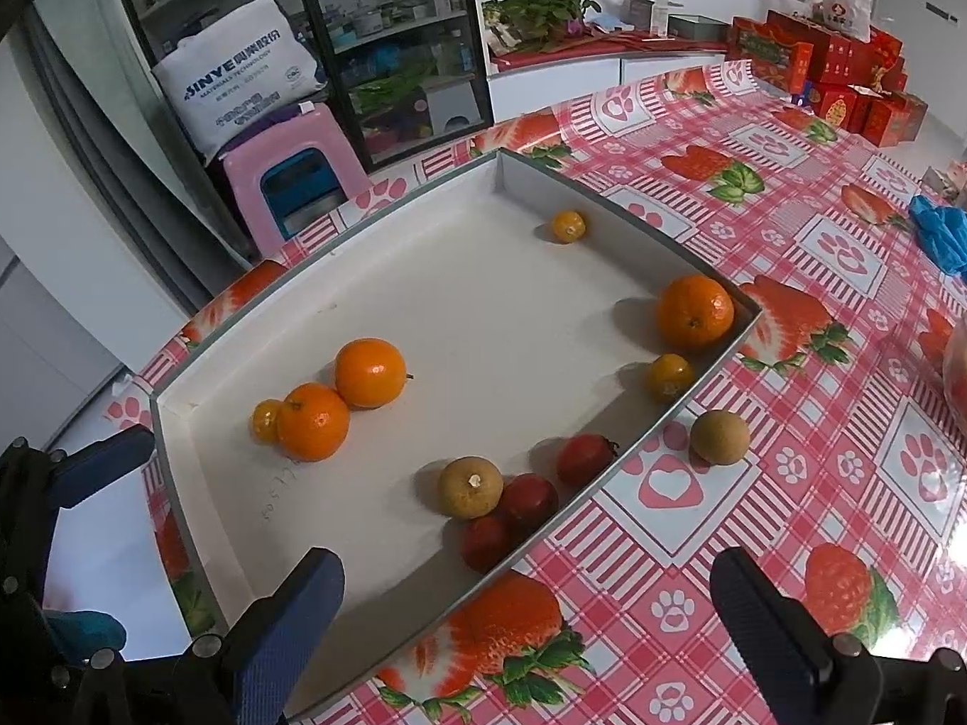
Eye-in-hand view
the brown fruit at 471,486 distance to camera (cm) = 17.2
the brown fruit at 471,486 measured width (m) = 0.026
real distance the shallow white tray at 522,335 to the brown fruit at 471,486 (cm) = 9.8
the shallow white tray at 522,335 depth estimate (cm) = 23.3
